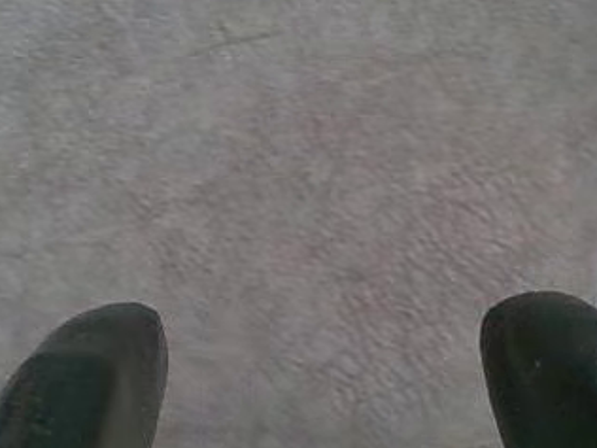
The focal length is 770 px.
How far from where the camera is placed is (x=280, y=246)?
21.9cm

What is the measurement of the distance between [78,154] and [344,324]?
91mm

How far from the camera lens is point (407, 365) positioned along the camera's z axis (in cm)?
23.3

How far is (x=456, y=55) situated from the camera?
219 mm

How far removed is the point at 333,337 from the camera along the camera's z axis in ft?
0.747

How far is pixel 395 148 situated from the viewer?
218 mm

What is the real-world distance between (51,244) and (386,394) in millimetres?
111

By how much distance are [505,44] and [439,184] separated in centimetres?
4.4

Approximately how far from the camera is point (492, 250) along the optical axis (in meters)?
0.226

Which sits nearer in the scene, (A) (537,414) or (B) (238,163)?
(A) (537,414)

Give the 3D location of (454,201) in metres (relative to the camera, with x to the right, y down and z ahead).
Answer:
(0.045, -0.006, 0.222)

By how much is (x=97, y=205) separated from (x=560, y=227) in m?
0.135

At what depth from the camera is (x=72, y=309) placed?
0.720ft

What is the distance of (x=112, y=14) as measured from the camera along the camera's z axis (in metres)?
0.207

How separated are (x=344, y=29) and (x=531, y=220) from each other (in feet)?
0.255

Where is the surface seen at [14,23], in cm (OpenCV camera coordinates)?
(-7.7, -5.4, 20.5)

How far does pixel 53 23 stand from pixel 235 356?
0.353 feet

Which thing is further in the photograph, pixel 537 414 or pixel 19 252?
pixel 19 252

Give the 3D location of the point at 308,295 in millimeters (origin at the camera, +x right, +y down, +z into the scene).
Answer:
(3, 21, 223)

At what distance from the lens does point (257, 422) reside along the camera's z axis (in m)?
0.244

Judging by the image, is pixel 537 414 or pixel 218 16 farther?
pixel 218 16
